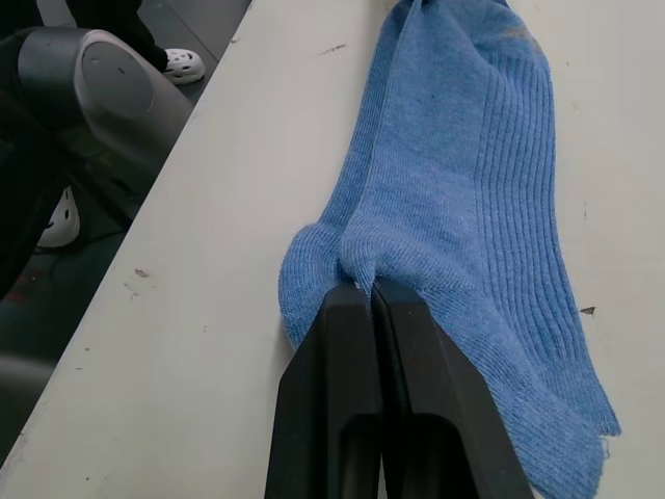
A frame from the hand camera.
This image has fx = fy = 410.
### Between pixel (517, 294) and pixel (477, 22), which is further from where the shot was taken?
pixel (477, 22)

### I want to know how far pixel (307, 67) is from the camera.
around 16.8 centimeters

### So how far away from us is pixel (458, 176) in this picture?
around 14.3 centimeters

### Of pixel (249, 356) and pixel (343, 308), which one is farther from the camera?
pixel (249, 356)

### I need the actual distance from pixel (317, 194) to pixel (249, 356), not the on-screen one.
around 5.8 centimeters

